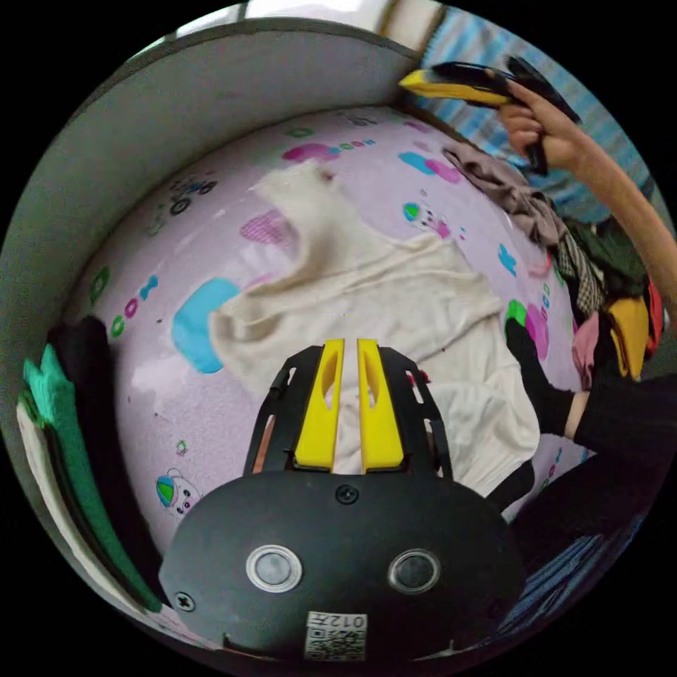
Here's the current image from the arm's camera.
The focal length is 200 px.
Operator: distance camera the white turtleneck sweater at [381, 297]
It may not be in the frame, in which case answer 'not visible'.
Robot: 253 mm.
Operator: Locate the pink patterned mat with one point. It may not be in the frame, in which case answer 'not visible'.
Robot: [176, 247]
